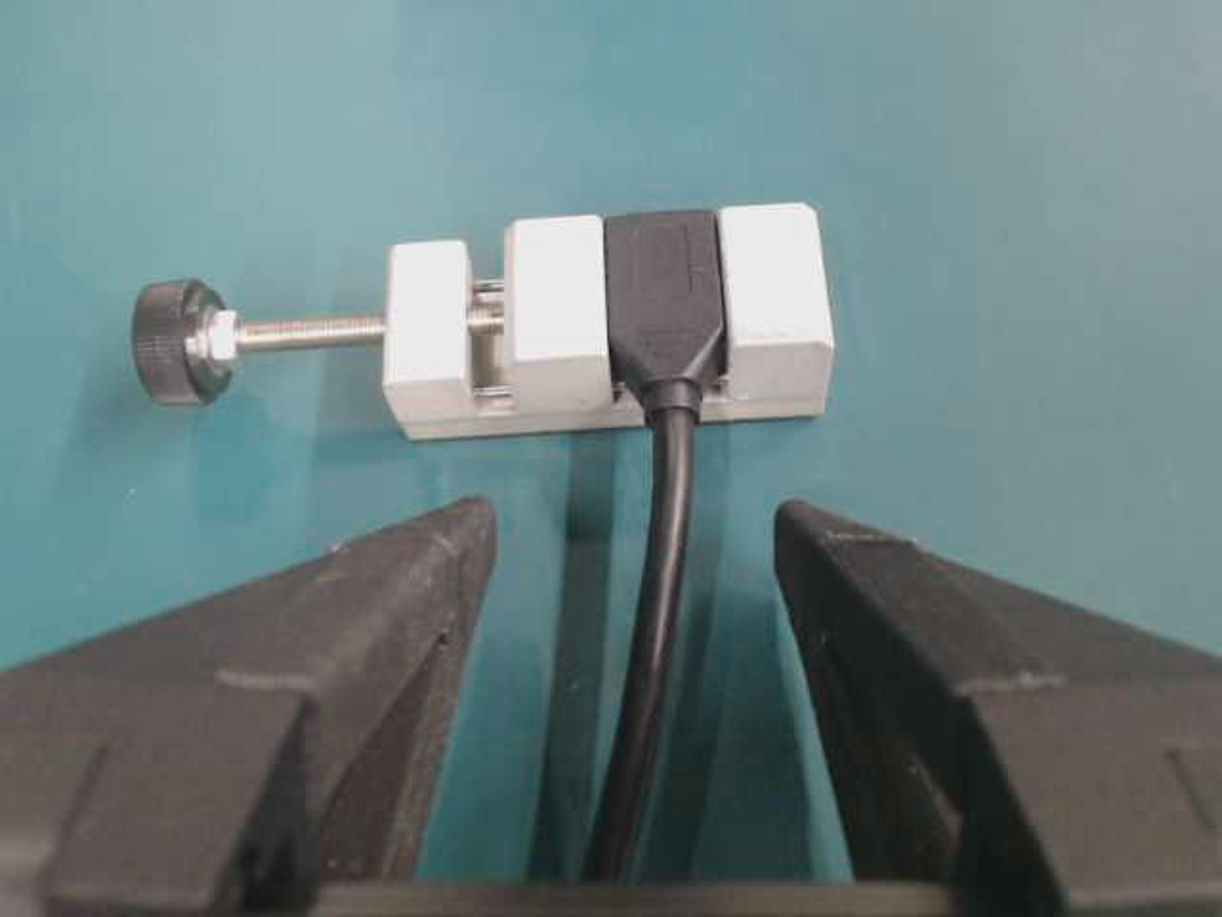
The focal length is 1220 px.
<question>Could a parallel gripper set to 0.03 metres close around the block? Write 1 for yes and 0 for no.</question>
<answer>1</answer>
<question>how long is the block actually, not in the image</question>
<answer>0.031 metres</answer>
